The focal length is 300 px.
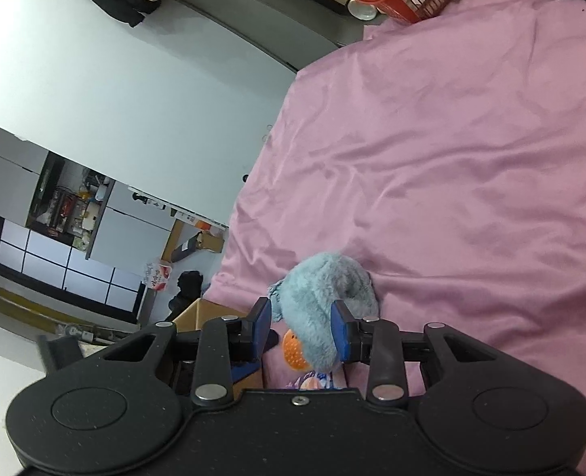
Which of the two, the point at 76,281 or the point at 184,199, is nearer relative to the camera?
the point at 184,199

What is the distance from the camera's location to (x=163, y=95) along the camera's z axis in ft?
3.892

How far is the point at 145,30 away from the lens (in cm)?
103.0

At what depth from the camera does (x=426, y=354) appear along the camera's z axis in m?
0.080

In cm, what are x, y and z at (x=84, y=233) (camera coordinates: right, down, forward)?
(-183.2, -3.0, 217.8)

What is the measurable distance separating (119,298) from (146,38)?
8.539 ft

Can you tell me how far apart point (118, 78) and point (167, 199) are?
0.632m

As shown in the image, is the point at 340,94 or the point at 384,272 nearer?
the point at 384,272

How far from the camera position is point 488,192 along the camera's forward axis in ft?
0.621

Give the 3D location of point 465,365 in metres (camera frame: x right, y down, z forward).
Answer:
(0.043, 0.032, 0.061)

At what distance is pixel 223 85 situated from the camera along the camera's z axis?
131.6 centimetres

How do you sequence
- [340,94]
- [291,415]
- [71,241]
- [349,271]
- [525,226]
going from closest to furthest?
[291,415] < [525,226] < [349,271] < [340,94] < [71,241]

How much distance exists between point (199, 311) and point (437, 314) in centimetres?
27.5

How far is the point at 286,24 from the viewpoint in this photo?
1073 mm

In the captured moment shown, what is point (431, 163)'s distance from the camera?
244mm

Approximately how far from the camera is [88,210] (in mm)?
2119

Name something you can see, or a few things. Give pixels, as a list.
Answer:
- fluffy pale-blue plush toy (324,302)

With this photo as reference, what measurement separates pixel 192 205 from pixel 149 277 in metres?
1.258
